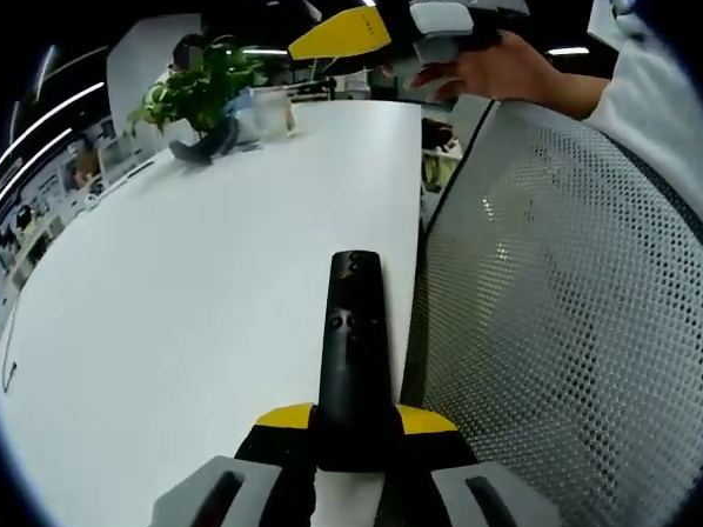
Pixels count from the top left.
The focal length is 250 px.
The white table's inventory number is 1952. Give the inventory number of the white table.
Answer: The white table's inventory number is 1952.
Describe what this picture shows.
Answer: A gripper with yellow-tipped jaws holds a long black object over a white table in an office, with grey mesh on the right, a leafy plant at the far end, and a person's hand with another yellow-tipped gripper at the top.
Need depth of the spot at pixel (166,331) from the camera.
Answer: About 6.2 inches.
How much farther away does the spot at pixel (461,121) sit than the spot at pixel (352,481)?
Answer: About 37.9 inches.
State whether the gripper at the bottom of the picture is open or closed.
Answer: Closed on an object
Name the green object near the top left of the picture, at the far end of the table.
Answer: A leafy plant
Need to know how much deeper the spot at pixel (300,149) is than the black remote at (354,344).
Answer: About 13.1 inches.
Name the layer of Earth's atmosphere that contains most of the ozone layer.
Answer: The stratosphere
